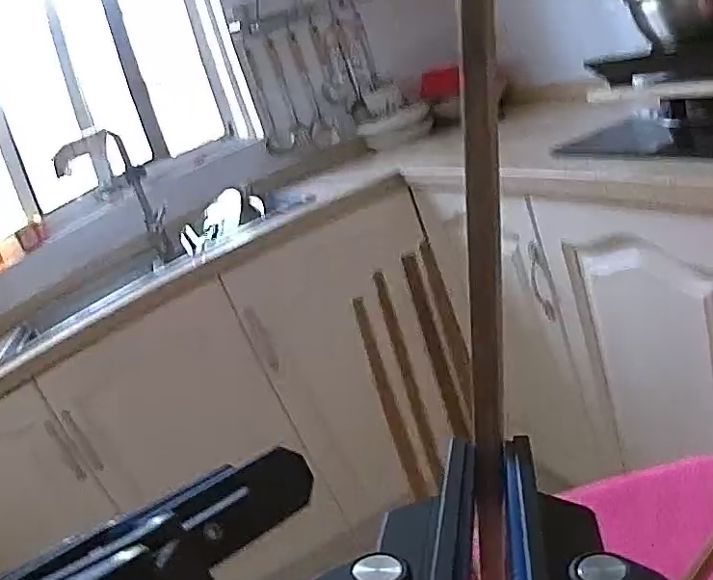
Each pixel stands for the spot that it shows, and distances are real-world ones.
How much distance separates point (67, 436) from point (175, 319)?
12.71 inches

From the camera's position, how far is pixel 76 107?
1530mm

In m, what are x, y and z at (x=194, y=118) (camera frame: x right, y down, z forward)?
(-0.500, -0.501, 1.679)

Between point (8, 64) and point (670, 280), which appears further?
point (8, 64)

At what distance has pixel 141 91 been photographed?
62.51 inches

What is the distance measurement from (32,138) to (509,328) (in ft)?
4.63

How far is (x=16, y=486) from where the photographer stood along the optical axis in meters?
1.01

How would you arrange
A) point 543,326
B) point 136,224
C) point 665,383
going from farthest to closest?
1. point 136,224
2. point 543,326
3. point 665,383

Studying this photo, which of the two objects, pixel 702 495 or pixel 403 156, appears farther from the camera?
pixel 403 156

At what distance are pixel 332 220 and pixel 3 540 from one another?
97.9cm

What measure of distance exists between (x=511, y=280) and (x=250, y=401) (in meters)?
0.56

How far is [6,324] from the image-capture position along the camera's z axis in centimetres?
145.2

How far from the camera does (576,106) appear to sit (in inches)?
48.50

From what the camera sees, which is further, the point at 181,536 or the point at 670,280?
the point at 670,280

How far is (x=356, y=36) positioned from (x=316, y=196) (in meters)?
0.69

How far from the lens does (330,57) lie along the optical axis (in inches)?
65.19

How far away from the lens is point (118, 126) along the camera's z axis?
5.248 ft

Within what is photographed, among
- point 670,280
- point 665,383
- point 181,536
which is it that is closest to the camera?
point 181,536

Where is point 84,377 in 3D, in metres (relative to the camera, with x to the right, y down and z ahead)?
(-0.521, 0.156, 1.028)

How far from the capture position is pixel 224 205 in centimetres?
133.6

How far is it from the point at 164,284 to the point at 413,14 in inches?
45.65

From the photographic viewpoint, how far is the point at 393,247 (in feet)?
4.00

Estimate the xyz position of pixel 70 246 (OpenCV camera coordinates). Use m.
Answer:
(-0.798, -0.121, 1.502)
